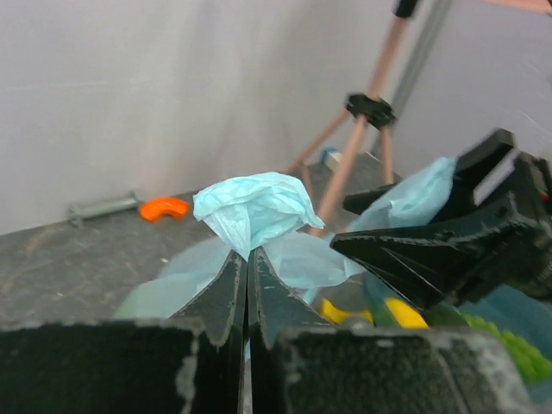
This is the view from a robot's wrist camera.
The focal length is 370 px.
Of the spot at pixel (482,58) and the spot at pixel (493,270), which sits deeper in the scene? My answer is the spot at pixel (482,58).
hey which is further back, the spot at pixel (128,247) or the spot at pixel (442,144) The spot at pixel (442,144) is more distant.
What depth does the camera see the spot at pixel (405,335) at? It's about 0.033 metres away.
How far is the spot at pixel (482,58) to the spot at pixel (128,247)? The distance is about 0.787 metres.
Given 1 metre, is the spot at pixel (521,303) nearer the camera than that? Yes.
